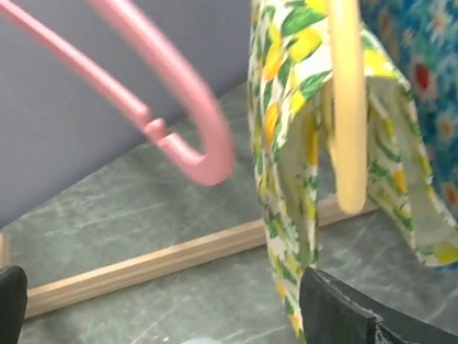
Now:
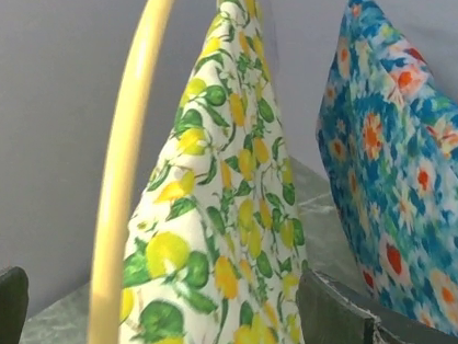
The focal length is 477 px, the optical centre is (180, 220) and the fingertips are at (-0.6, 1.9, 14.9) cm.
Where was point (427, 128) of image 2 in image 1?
out of view
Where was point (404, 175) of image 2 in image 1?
out of view
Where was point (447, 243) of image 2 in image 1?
out of view
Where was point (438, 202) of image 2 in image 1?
out of view
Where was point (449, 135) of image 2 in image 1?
out of view
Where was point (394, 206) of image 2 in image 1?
[428, 24]
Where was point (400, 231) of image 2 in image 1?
[431, 47]
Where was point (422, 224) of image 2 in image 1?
[456, 29]
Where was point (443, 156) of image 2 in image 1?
out of view
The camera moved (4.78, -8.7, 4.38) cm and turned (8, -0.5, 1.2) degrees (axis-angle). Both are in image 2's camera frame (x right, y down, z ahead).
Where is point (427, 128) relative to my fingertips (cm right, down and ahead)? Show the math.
Same point in image 1: out of view, so can't triangulate
Depth by eye ~ 30.7 cm
Right of the camera ~ 16.1 cm
Down from the camera ~ -5.9 cm
Offset = (right, down, depth) - fingertips = (16.1, -5.9, 30.7) - (-0.6, 1.9, 14.9) = (16.7, -7.8, 15.8) cm
Would closing now pinch that exact spot? no
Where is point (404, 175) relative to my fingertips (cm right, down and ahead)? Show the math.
Same point in image 1: out of view, so can't triangulate
Depth by eye ~ 33.3 cm
Right of the camera ~ 15.8 cm
Down from the camera ~ -3.1 cm
Offset = (right, down, depth) - fingertips = (15.8, -3.1, 33.3) - (-0.6, 1.9, 14.9) = (16.4, -5.0, 18.4) cm
Would closing now pinch that exact spot? no
